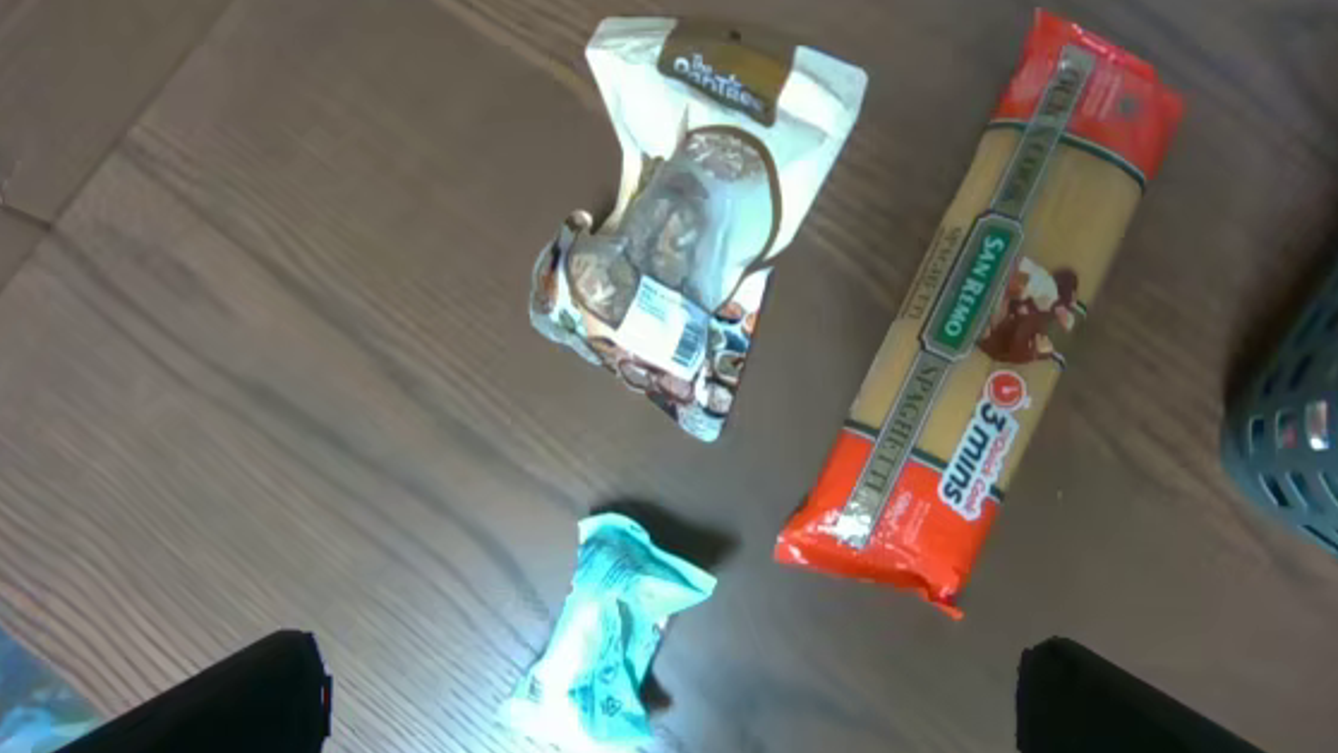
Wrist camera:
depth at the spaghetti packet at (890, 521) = 38.2cm
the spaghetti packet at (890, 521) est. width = 8.4cm
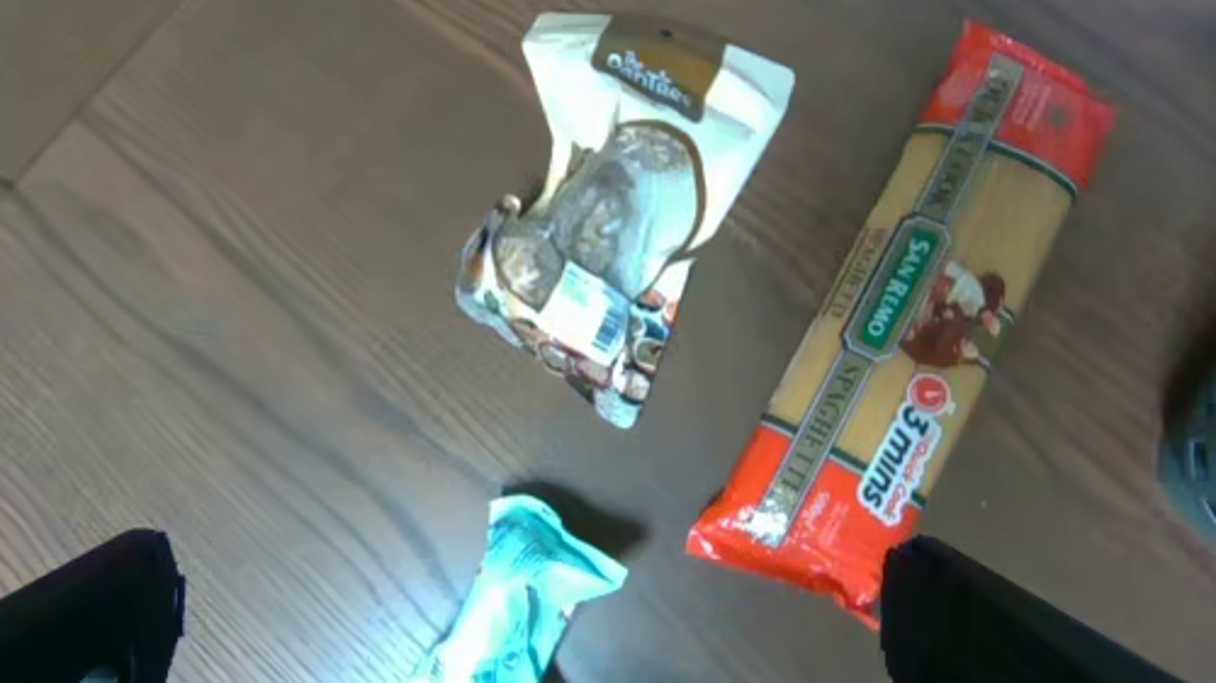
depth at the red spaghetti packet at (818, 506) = 37.9cm
